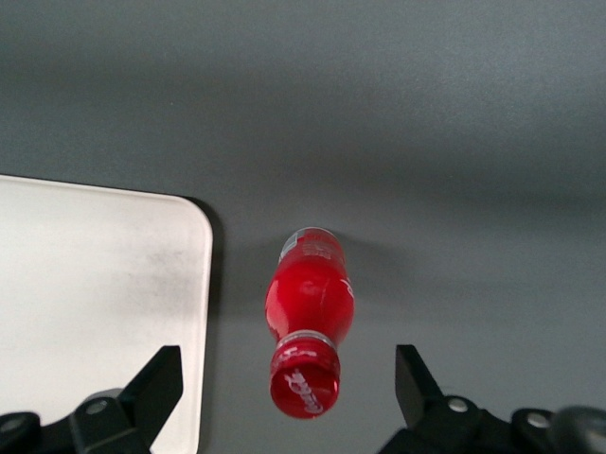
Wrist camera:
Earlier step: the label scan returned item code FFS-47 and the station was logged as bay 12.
From where this photo was taken, how far away is the spot at pixel (552, 26)? Tell me briefly.
Looks like 28 centimetres.
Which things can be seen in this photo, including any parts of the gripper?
A red Coca-Cola bottle, a cream-white tray and two black gripper fingers on a grey surface.
The spot at pixel (381, 413) is how far from the camera? Tell me briefly.
Around 34 centimetres.
Does the coke bottle at (310, 305) appear deeper in the image than the cream-white tray at (90, 302)?
no
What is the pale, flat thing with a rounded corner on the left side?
It is a cream-white tray.
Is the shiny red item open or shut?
Shut, with its cap on
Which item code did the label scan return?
FFS-47
